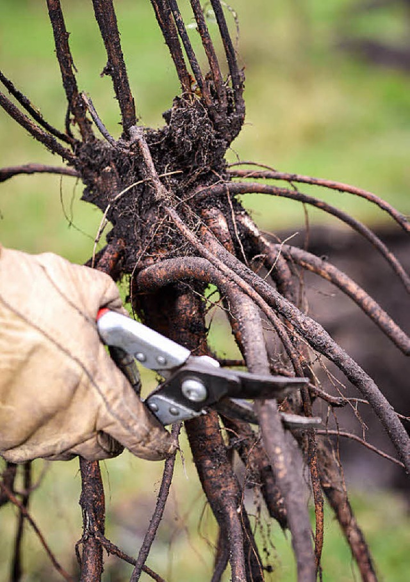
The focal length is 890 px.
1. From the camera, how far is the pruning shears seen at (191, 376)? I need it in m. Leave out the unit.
0.500
